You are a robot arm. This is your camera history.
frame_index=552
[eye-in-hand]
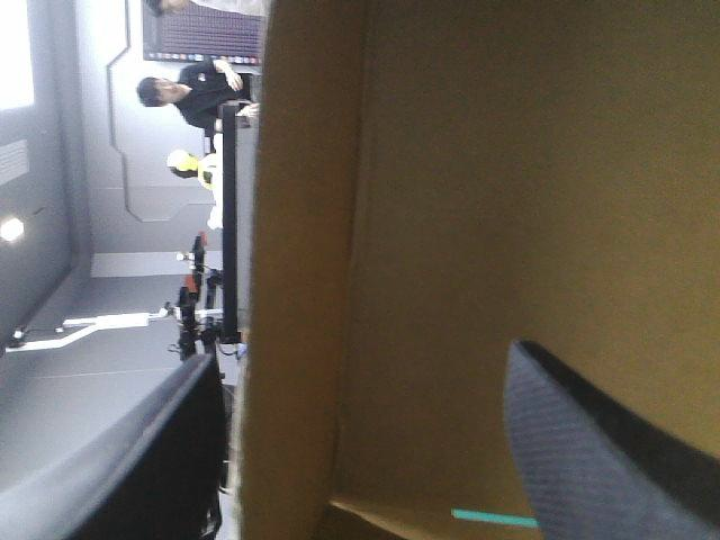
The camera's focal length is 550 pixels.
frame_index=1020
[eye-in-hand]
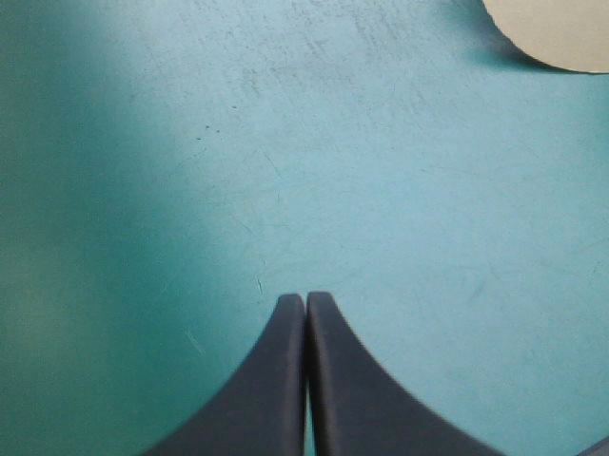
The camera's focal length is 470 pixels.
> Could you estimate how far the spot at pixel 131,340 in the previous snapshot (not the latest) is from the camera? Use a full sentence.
The spot at pixel 131,340 in the previous snapshot (not the latest) is at a depth of 3.89m.
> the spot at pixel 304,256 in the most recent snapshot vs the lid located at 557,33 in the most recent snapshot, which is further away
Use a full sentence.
Out of the spot at pixel 304,256 in the most recent snapshot and the lid located at 557,33 in the most recent snapshot, the one further from the camera is the lid located at 557,33 in the most recent snapshot.
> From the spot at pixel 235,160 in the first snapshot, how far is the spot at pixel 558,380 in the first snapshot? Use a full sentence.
The actual distance between the spot at pixel 235,160 in the first snapshot and the spot at pixel 558,380 in the first snapshot is close to 1.69m.
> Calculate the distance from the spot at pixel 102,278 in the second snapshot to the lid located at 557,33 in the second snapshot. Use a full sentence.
Between the spot at pixel 102,278 in the second snapshot and the lid located at 557,33 in the second snapshot, the distance is 0.42m.
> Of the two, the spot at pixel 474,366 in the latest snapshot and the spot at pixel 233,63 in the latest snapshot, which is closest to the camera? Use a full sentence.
The spot at pixel 474,366 in the latest snapshot and the spot at pixel 233,63 in the latest snapshot differ in depth, and the closer of them is the spot at pixel 474,366 in the latest snapshot.
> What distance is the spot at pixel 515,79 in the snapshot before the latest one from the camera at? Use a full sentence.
Looking through the camera, the spot at pixel 515,79 in the snapshot before the latest one is about 0.17m away.
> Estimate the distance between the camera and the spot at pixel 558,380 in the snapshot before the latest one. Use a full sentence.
In camera coordinates, the spot at pixel 558,380 in the snapshot before the latest one has a depth of 0.10m.
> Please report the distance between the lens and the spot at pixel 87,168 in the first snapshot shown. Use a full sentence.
Measured from the camera, the spot at pixel 87,168 in the first snapshot shown is 4.37m away.
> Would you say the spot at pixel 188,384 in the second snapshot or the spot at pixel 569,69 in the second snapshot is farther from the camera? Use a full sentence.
As for the spot at pixel 188,384 in the second snapshot and the spot at pixel 569,69 in the second snapshot, the farther away is the spot at pixel 569,69 in the second snapshot.
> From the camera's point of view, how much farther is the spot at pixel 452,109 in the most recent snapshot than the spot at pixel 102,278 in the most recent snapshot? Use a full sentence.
The distance from the camera to the spot at pixel 452,109 in the most recent snapshot exceeds that to the spot at pixel 102,278 in the most recent snapshot by 0.06m.
